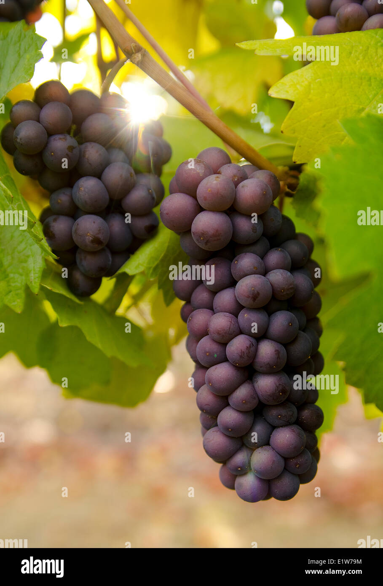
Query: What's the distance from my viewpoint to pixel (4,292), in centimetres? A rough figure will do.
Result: 31
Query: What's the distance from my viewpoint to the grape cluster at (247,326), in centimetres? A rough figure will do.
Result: 29
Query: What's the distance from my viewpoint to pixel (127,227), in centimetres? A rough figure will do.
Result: 33
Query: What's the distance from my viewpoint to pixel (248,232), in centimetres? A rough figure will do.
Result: 29
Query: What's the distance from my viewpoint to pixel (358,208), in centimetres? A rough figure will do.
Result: 25
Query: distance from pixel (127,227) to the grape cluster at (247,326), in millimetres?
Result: 75
